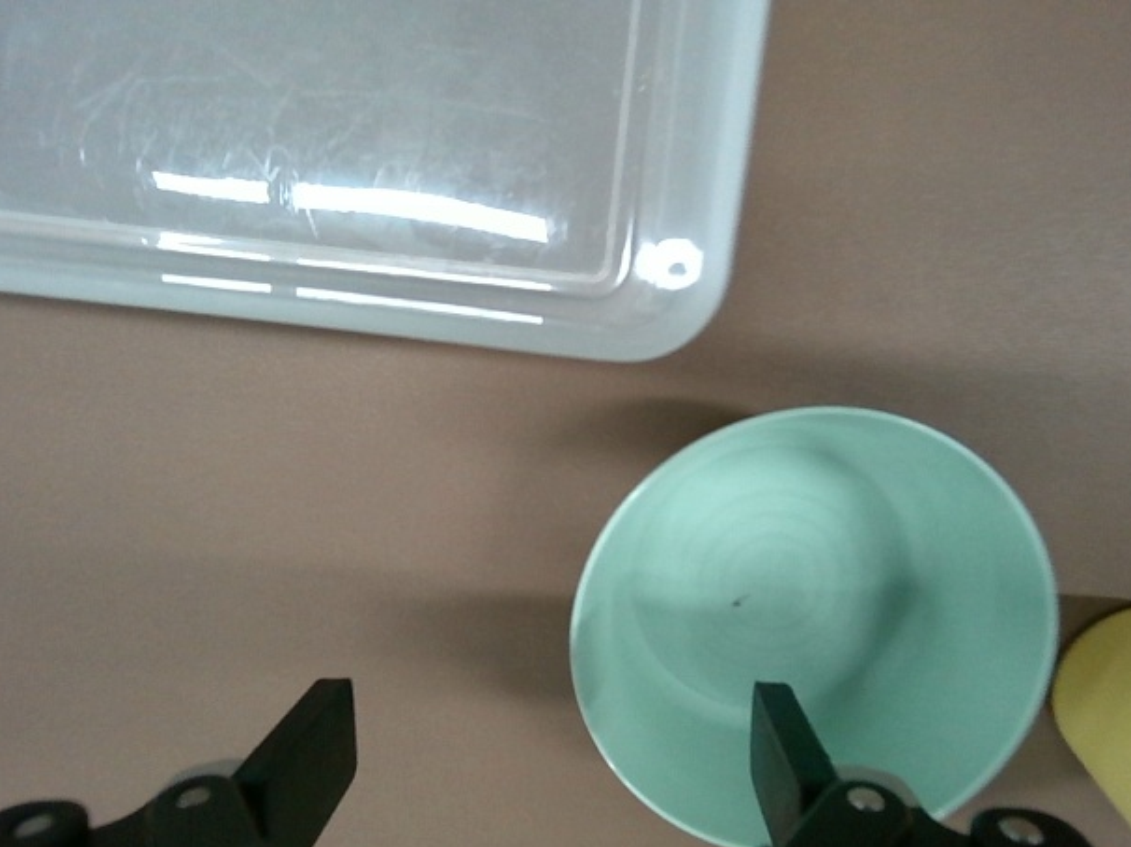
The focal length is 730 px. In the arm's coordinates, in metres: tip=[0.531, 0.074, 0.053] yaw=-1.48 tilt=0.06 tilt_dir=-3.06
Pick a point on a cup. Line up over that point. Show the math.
Cup: pixel (835, 551)
Where the gripper would land: (564, 630)
Offset right in the image ≈ 0.083 m
Offset up in the image ≈ 0.025 m
Image right, in the arm's axes = (cos(yaw), sin(yaw)) = (cos(-1.48), sin(-1.48)) = (0.091, -0.996)
Image up, in the arm's axes = (-sin(yaw), cos(yaw)) = (0.996, 0.091)
Move = offset right × image right + offset up × image up = 0.083 × (0.091, -0.996) + 0.025 × (0.996, 0.091) = (0.032, -0.080) m
Target = tip + move = (0.531, 0.074) + (0.032, -0.080) = (0.563, -0.006) m
Distance to move = √(0.032² + (-0.080)²) = 0.086 m
Lined up before the move (within 0.02 m)? 0.086 ≥ 0.02, so no
